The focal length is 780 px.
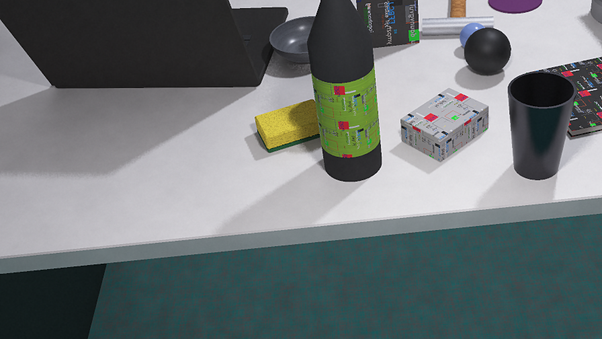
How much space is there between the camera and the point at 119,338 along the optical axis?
6.425ft

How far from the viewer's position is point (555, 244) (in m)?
2.01

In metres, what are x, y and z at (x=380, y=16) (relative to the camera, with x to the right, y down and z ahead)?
(0.123, -0.237, 1.204)

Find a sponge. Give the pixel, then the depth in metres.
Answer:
(288,126), 1.057 metres

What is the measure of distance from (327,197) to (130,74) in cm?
42.0

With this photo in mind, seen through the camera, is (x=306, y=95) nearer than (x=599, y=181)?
No

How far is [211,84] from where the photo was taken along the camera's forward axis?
3.956 ft

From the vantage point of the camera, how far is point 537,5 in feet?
4.16

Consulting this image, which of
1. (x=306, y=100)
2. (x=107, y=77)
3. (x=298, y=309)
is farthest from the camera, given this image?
(x=298, y=309)

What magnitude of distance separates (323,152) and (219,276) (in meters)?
1.16

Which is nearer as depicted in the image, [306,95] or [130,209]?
[130,209]

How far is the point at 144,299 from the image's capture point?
80.75 inches

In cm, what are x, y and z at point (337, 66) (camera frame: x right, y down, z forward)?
(4.2, -11.7, 88.5)

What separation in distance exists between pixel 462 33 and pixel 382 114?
199 millimetres

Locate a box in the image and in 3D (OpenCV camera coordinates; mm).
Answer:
(444, 124), at (184, -58, 998)

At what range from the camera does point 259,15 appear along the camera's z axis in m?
1.35

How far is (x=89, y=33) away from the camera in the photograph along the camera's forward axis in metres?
1.13

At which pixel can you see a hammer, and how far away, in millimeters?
(453,21), 1223 millimeters

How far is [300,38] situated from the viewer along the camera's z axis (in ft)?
4.19

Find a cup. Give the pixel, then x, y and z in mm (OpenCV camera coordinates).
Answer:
(539,124), at (273, -52, 886)

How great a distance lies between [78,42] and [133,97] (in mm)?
121
